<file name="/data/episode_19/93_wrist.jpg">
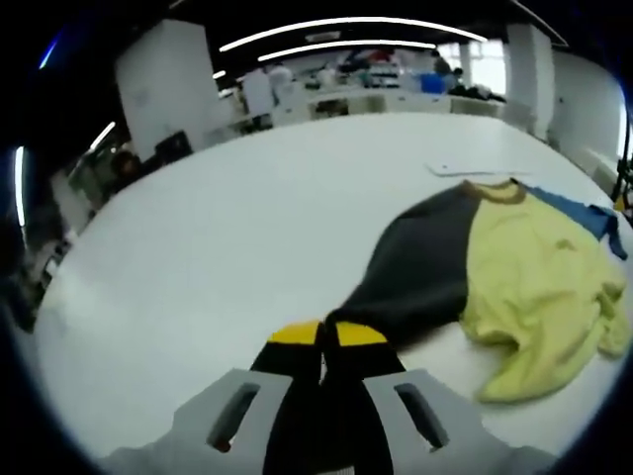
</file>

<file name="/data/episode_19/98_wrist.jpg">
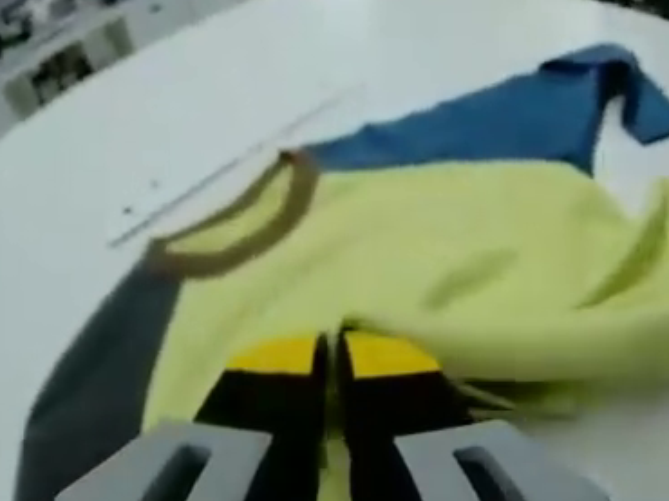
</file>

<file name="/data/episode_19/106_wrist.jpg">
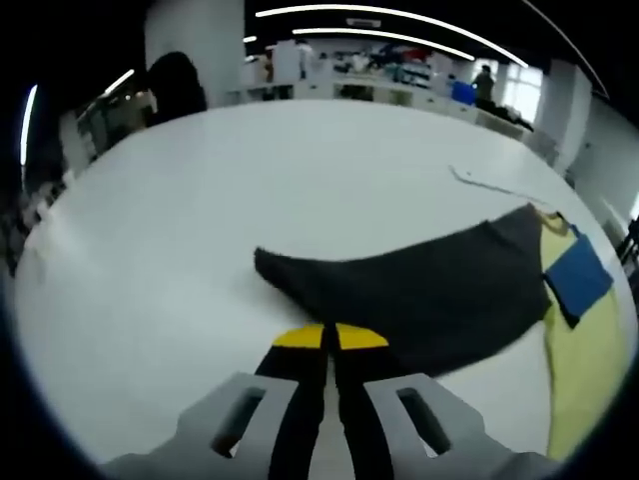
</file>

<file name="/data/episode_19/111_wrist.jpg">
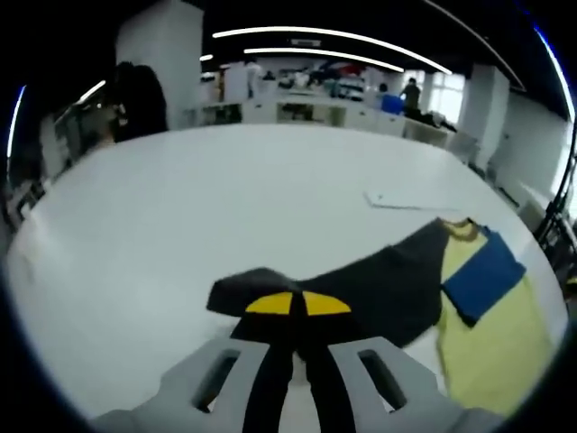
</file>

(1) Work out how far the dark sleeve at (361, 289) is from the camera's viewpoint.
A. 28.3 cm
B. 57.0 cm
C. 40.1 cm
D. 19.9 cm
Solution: D
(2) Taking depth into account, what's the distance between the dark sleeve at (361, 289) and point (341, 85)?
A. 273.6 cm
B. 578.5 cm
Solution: B
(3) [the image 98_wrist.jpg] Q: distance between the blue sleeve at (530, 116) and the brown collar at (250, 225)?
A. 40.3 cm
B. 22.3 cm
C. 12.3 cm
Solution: B
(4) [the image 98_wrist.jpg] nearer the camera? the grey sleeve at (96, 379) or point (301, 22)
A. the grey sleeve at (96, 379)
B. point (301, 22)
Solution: A
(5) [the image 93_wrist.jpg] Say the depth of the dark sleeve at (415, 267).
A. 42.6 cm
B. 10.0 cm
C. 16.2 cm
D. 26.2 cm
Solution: C
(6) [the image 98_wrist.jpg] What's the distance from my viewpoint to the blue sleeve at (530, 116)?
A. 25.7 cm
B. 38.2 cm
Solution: A
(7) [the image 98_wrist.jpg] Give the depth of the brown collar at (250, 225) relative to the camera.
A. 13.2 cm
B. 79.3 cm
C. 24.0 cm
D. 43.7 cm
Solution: C
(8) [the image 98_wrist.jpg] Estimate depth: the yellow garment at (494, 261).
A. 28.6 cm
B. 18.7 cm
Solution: B
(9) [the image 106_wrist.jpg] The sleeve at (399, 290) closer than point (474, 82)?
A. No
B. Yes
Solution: B
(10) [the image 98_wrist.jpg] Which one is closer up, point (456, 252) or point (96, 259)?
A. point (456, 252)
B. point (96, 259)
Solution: A
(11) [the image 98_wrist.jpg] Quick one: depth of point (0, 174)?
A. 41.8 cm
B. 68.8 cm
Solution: A
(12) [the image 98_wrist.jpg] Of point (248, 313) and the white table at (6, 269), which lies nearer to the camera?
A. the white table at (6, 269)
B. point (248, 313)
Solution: B
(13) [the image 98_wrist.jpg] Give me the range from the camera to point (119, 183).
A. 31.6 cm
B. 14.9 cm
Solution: A
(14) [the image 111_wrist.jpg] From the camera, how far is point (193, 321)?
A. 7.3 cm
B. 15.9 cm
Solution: B
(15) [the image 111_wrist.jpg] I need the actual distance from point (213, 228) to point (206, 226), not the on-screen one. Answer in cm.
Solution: 1.4 cm
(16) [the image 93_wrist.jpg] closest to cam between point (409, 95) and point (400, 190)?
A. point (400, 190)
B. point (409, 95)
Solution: A
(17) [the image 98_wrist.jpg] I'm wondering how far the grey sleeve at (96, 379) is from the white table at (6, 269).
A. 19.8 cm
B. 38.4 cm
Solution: A
